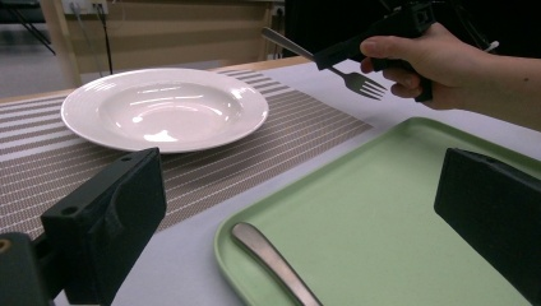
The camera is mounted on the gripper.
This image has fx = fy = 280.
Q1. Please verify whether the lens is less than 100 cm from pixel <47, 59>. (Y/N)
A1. N

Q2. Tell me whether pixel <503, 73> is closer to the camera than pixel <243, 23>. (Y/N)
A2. Y

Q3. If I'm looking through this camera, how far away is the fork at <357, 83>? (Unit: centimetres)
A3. 36.5 cm

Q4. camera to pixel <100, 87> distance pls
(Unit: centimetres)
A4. 32.2 cm

